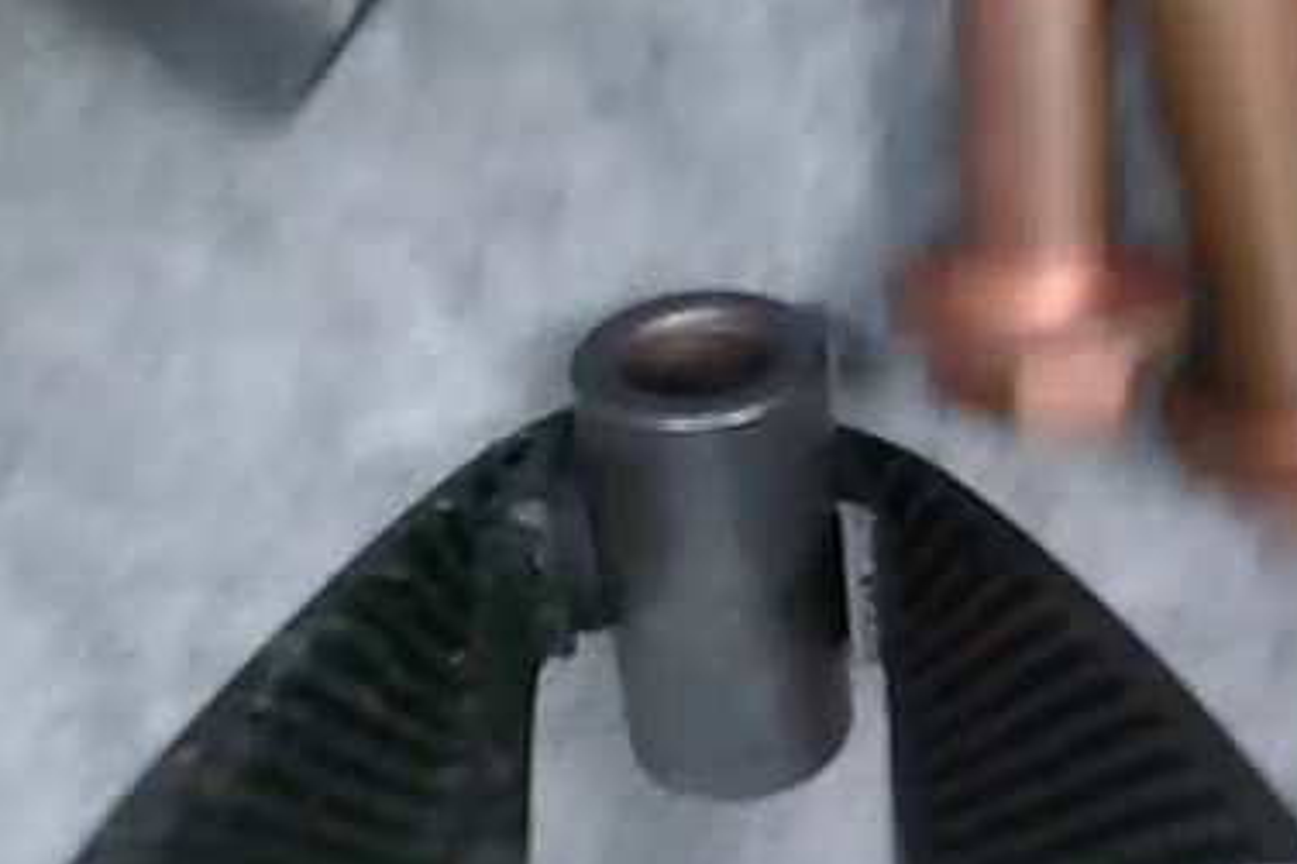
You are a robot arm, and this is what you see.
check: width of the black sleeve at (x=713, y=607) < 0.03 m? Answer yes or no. Yes
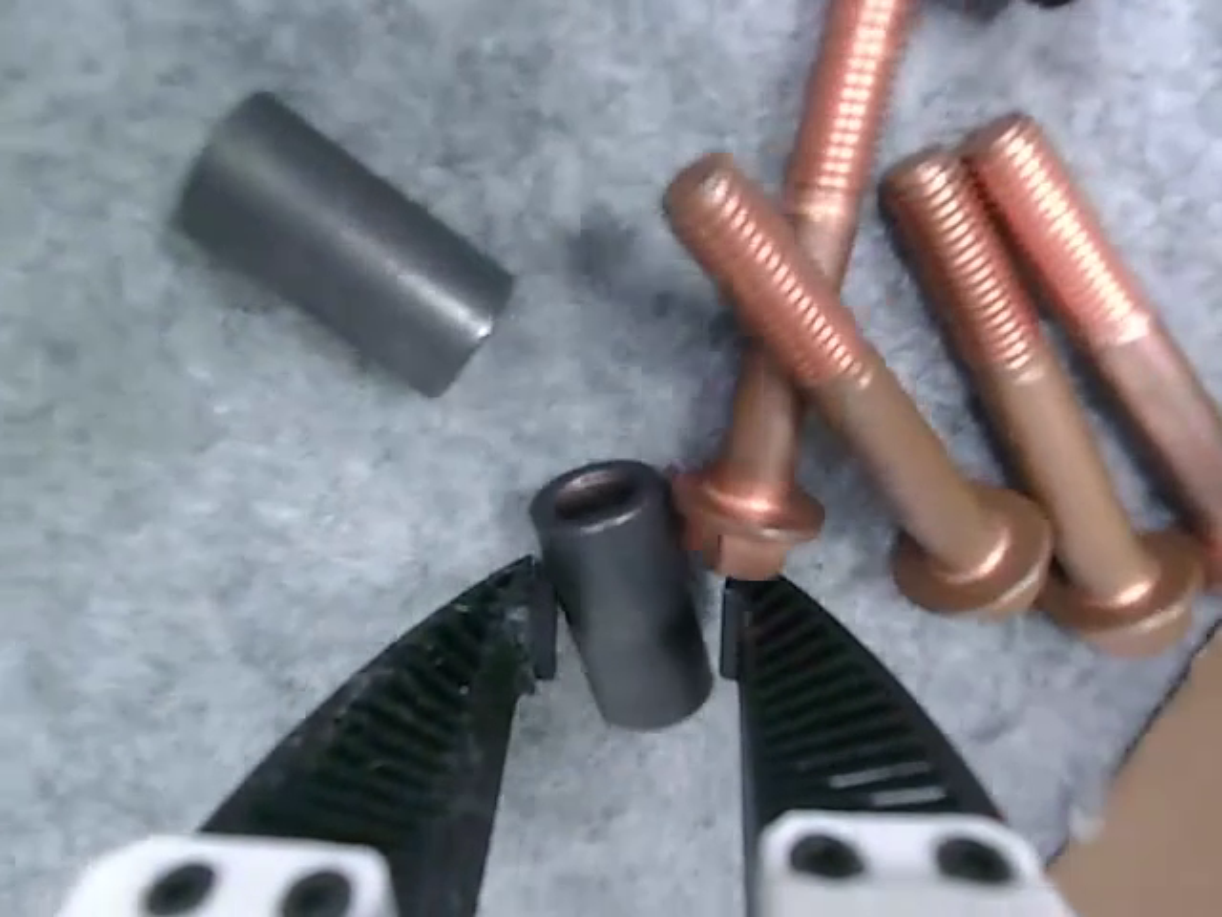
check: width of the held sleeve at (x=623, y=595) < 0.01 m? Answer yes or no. No
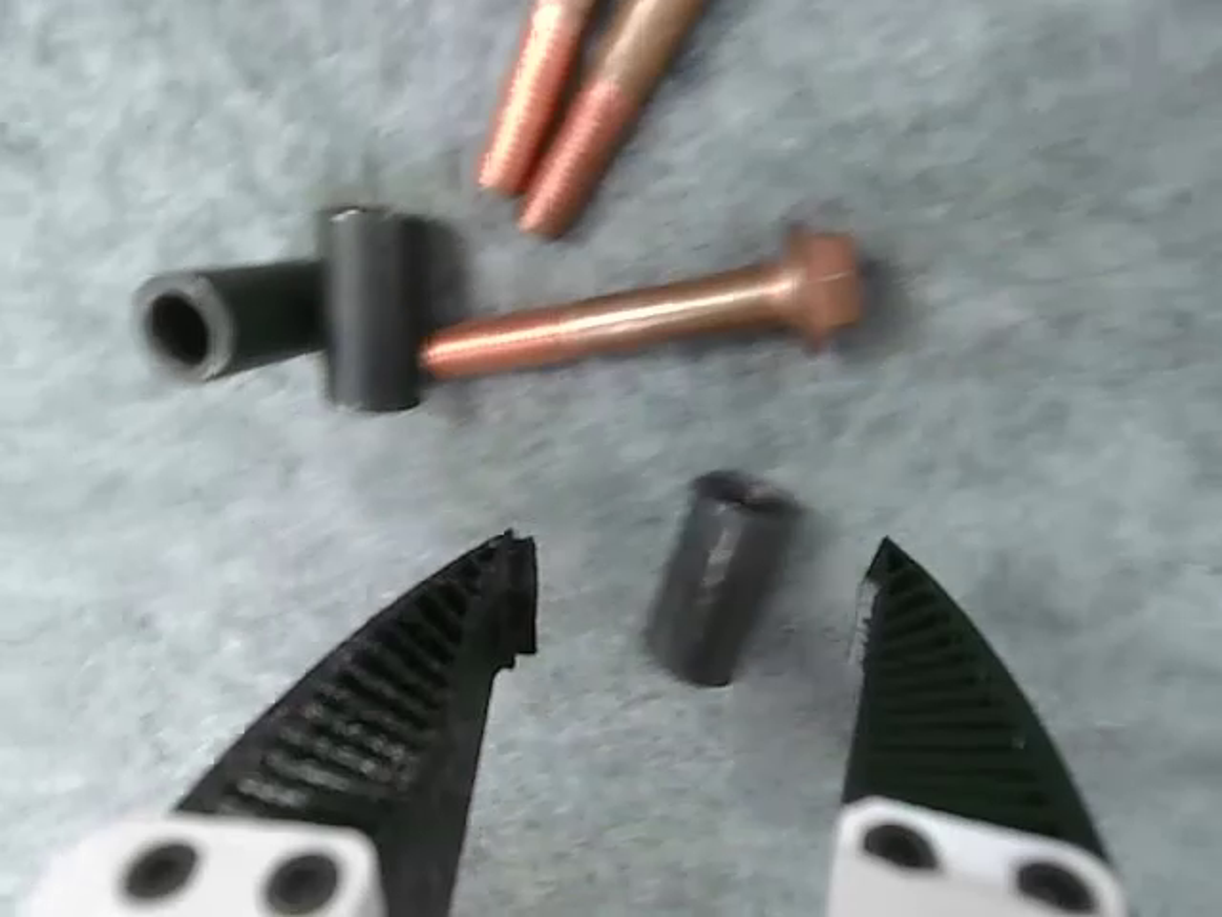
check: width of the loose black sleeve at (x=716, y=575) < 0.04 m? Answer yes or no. Yes
